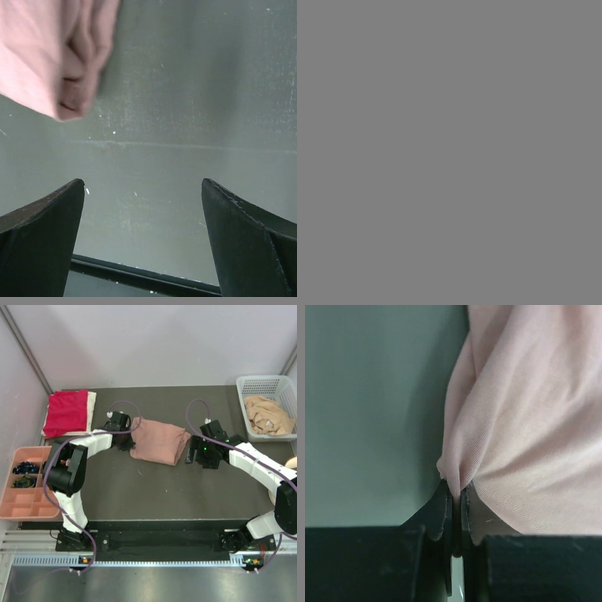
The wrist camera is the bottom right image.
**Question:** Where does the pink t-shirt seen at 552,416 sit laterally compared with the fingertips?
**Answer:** 5.4 cm to the right

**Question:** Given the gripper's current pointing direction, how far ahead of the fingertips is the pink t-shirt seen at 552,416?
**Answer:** 2.5 cm

